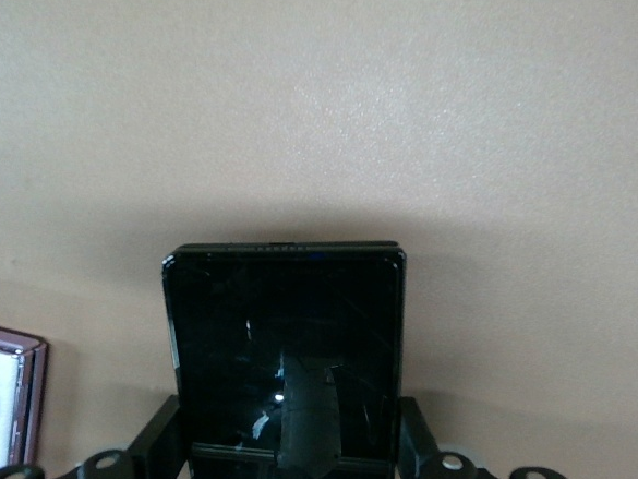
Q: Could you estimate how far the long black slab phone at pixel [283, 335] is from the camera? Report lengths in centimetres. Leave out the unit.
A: 12.7
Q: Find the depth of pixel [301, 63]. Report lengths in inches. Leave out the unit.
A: 5.8
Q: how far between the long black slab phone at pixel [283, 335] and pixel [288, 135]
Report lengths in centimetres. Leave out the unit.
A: 6.9
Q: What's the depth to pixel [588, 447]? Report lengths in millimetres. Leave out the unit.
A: 156
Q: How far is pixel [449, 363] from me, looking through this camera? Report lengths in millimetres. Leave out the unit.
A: 156
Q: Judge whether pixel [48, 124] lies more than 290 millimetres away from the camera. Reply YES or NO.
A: NO
